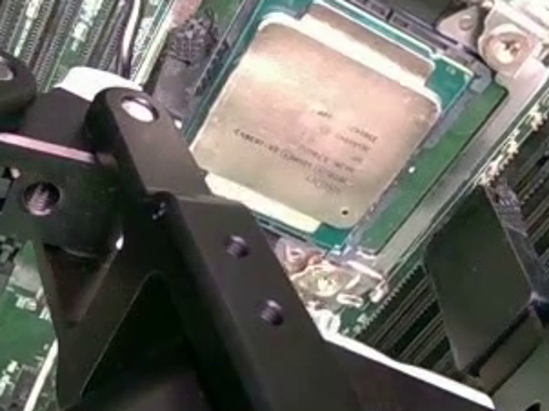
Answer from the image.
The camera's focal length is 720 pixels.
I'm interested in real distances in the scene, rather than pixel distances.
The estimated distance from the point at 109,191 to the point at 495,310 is 7.0 cm.
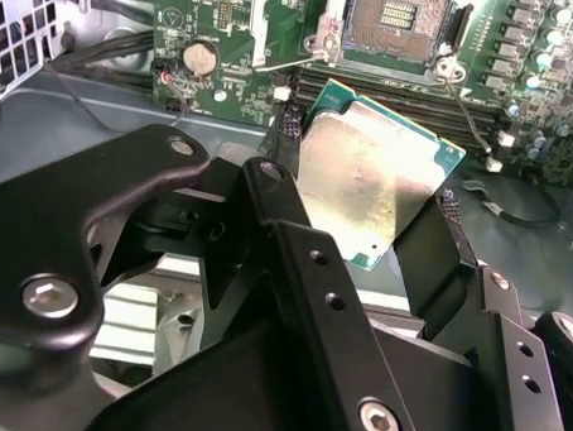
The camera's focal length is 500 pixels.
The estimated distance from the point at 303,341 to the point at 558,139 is 31.6 cm.
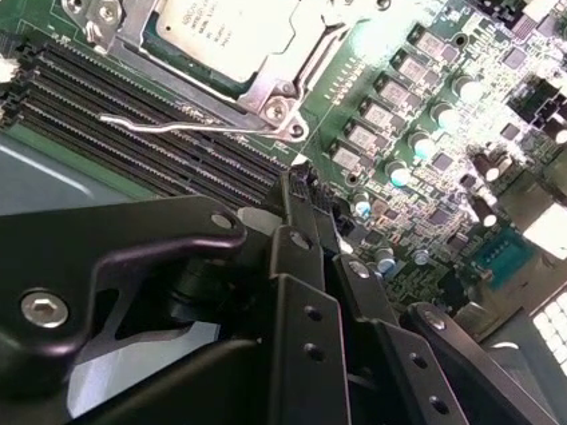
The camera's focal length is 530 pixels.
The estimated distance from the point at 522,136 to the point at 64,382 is 20.1 cm.
